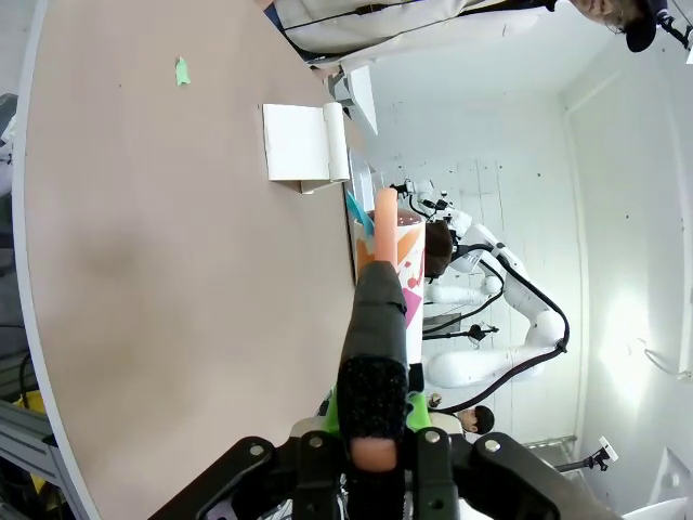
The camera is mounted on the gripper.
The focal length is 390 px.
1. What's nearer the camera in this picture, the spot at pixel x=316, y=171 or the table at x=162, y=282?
The table at x=162, y=282
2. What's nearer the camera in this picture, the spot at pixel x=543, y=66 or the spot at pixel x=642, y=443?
The spot at pixel x=642, y=443
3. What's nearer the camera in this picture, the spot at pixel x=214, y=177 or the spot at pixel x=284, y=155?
The spot at pixel x=214, y=177
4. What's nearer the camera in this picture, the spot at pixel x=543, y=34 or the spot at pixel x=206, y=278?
The spot at pixel x=206, y=278
